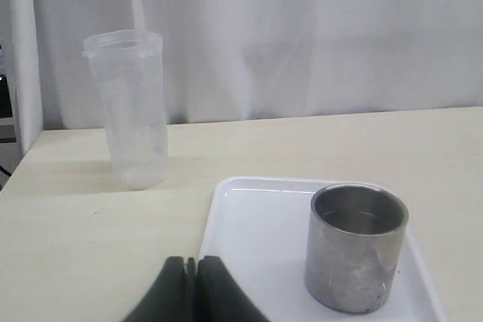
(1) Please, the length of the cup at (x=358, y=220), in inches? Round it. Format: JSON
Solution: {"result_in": 4}
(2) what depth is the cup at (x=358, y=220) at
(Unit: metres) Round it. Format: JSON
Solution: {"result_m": 0.37}
